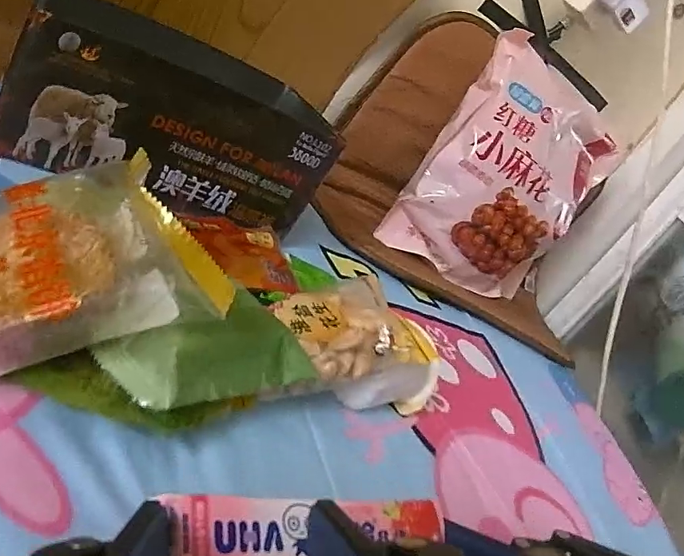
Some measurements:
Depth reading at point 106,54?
27 centimetres

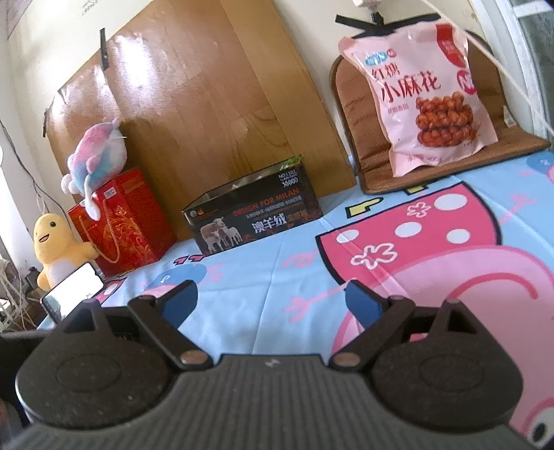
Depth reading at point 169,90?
43 centimetres

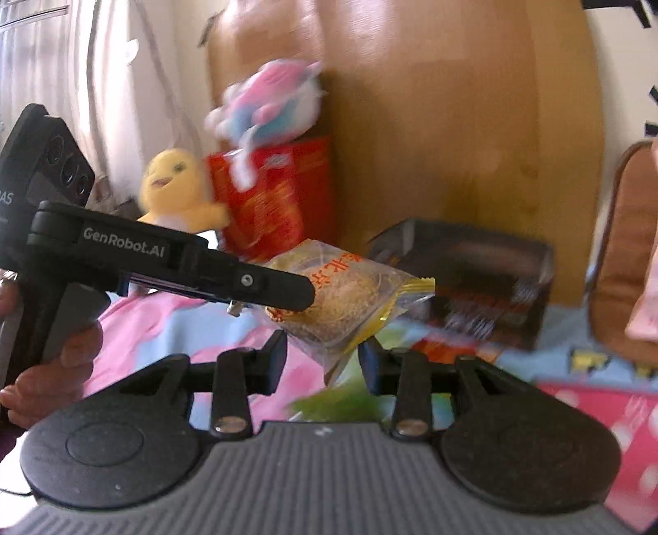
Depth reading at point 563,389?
18 centimetres

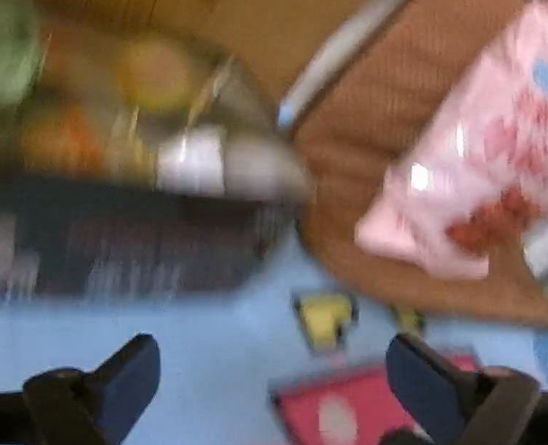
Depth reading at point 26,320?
21 centimetres

